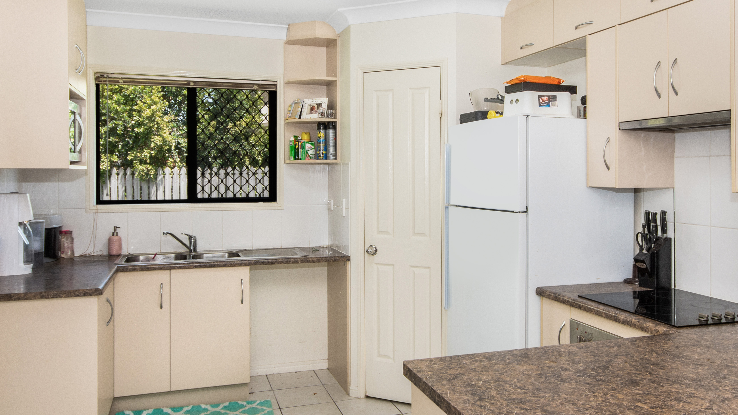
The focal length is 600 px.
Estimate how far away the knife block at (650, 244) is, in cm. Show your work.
Opposite edges: (652, 211), (652, 288)
True size ≈ 36.4 cm
Apparent size = 288 - 211 = 77 px
Distance = focal length * true size / apparent size = 600 * 36.4 / 77 = 283.6 cm
